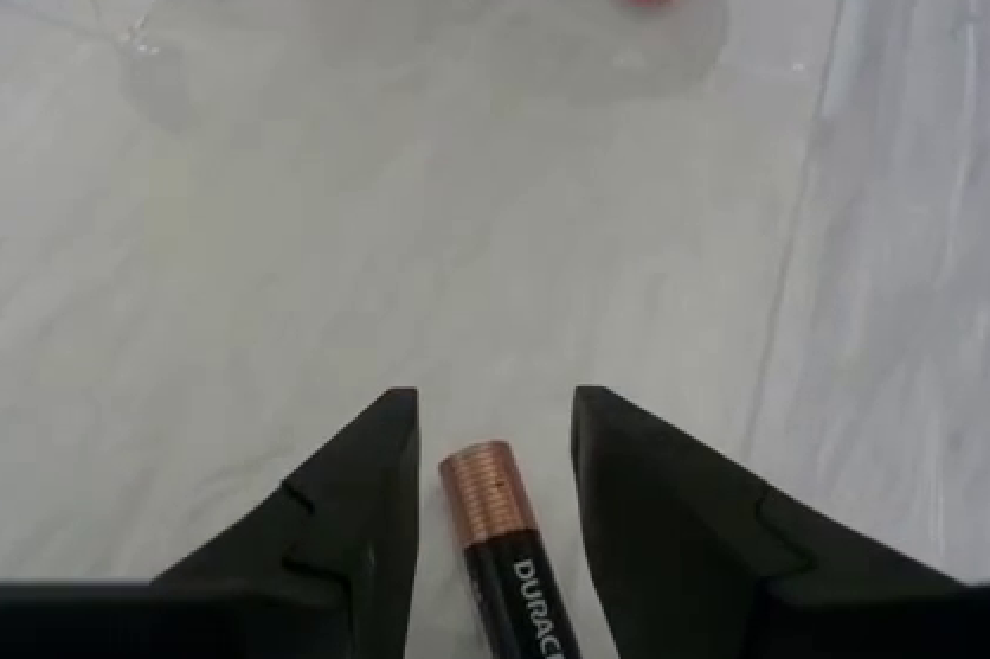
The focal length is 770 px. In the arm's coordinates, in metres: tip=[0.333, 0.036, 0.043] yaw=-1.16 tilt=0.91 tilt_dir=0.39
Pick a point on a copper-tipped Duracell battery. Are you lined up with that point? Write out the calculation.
Copper-tipped Duracell battery: pixel (491, 546)
Going straight down, the gripper lands at: (474, 487)
Gap right in the image ≈ 0.002 m
Gap up in the image ≈ -0.010 m
Image right, in the arm's axes = (cos(yaw), sin(yaw)) = (cos(-1.16), sin(-1.16)) = (0.399, -0.917)
Image up, in the arm's axes = (-sin(yaw), cos(yaw)) = (0.917, 0.399)
Move = gap right * image right + gap up * image up = 0.002 * (0.399, -0.917) + (-0.010) * (0.917, 0.399) = (-0.008, -0.006) m
Goal = tip + move = (0.333, 0.036) + (-0.008, -0.006) = (0.325, 0.030) m
Distance to move = sqrt((-0.008)^2 + (-0.006)^2) = 0.010 m
Lined up (within 0.02 m)? 0.010 < 0.02, so yes
